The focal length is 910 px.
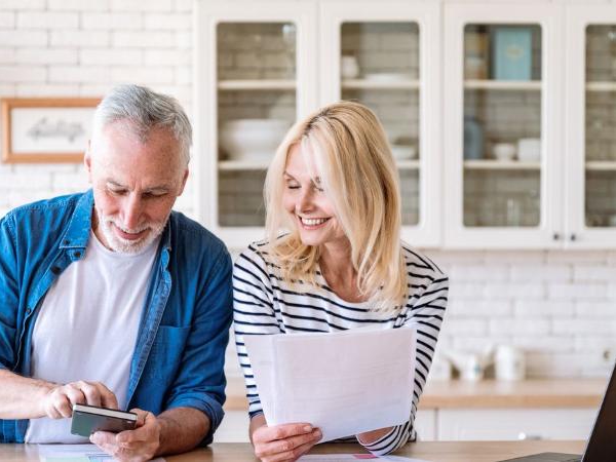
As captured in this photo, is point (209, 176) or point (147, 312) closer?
point (147, 312)

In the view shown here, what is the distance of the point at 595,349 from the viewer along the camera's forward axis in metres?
3.91

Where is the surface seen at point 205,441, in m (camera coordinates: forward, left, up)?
(1.94, 0.22, -0.45)

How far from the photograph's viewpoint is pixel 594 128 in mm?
3649

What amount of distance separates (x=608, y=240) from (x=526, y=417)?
78cm

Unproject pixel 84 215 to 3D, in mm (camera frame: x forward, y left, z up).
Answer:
(1971, 486, 35)

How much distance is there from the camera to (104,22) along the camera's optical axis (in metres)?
3.66

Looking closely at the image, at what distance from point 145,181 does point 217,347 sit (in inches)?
16.7

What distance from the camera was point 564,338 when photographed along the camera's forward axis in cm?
390

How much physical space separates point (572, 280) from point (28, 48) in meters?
2.44

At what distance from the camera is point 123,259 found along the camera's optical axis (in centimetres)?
198

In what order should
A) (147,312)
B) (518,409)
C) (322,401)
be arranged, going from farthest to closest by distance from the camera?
(518,409) > (147,312) > (322,401)

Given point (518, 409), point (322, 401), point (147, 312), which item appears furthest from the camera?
point (518, 409)

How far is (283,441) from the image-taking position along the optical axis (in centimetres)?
168

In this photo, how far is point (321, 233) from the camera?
197 cm

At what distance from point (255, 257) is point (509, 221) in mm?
1855

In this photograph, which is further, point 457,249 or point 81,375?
point 457,249

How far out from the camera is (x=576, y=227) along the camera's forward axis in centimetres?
360

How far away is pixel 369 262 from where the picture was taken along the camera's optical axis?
2.03 m

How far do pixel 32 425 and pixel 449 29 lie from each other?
230 cm

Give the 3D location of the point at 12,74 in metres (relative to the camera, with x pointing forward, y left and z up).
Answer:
(3.62, 1.18, 0.63)

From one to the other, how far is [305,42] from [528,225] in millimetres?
1122

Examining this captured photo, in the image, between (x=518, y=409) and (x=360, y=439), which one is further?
(x=518, y=409)
